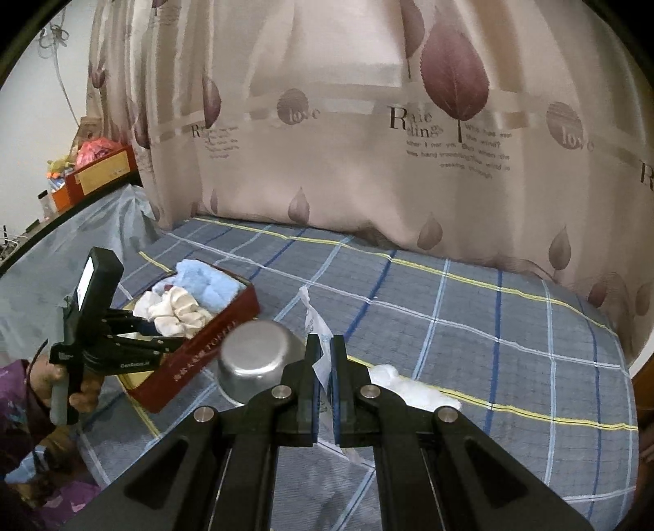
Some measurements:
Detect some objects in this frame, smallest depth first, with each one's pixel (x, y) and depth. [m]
white cloth: [416, 394], 0.201 m
red cardboard box: [153, 390], 0.218 m
metal bowl: [254, 357], 0.255 m
blue towel: [213, 289], 0.334 m

